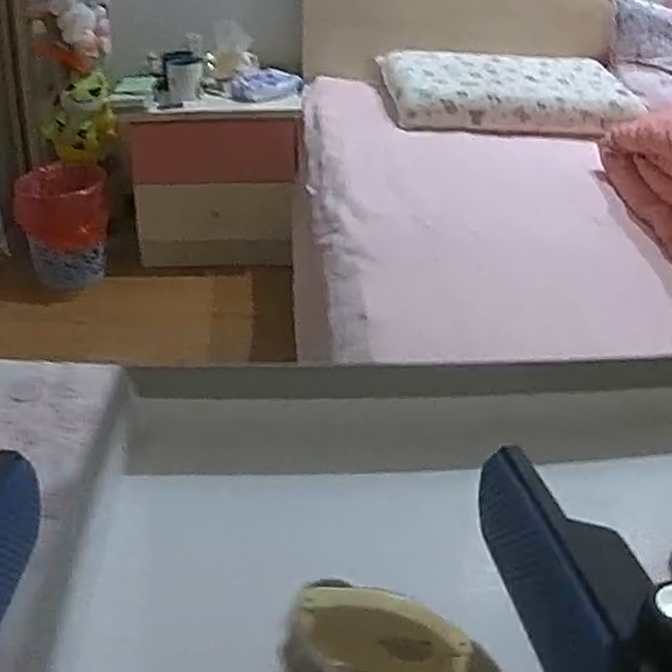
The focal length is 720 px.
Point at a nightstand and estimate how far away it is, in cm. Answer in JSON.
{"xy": [215, 163], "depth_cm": 182.0}
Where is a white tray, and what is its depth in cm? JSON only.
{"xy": [247, 485], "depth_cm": 25.2}
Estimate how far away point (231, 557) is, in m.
0.223
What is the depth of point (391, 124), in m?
1.640
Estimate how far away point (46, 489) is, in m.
0.251
